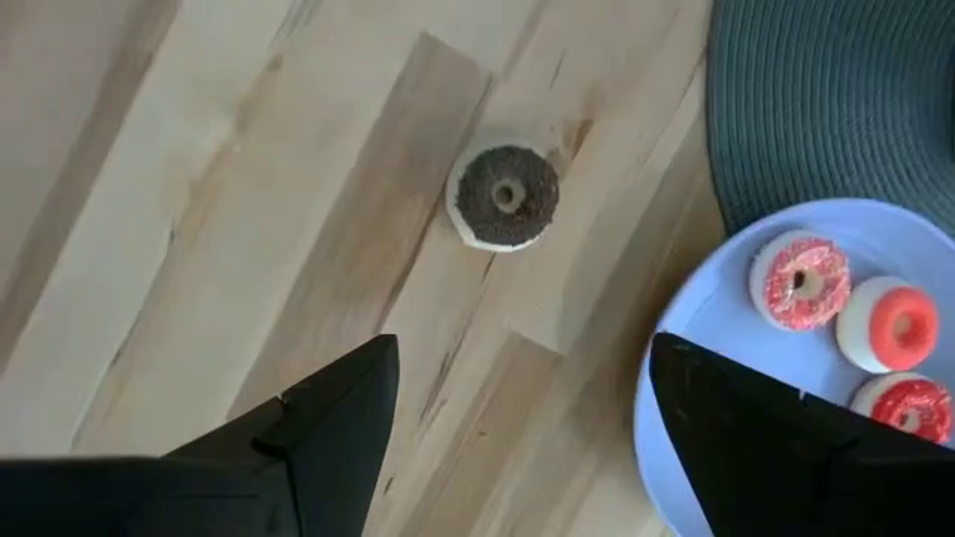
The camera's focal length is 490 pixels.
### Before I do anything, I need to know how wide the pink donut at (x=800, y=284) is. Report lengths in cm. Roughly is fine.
5 centimetres.

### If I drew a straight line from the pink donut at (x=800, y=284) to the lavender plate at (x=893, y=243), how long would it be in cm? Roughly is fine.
6 centimetres.

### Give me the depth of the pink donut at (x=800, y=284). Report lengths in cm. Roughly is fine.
24 centimetres.

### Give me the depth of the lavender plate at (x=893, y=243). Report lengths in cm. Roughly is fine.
25 centimetres.

